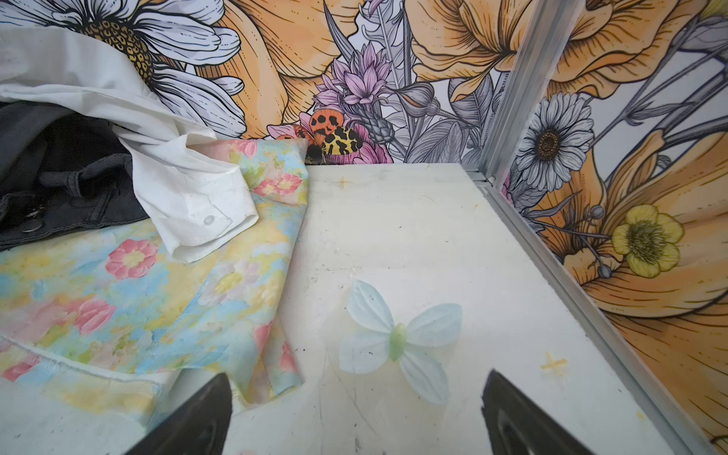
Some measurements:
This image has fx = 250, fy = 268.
Suppose two grippers wait at opposite side edges of the image. Which one, right or left, has the shorter reach to the thin pastel floral cloth at column 104, row 307?
Left
Would a gripper entering from the right border of the photo reach the dark grey garment at column 66, row 190 sooner than one entering from the left border?
No
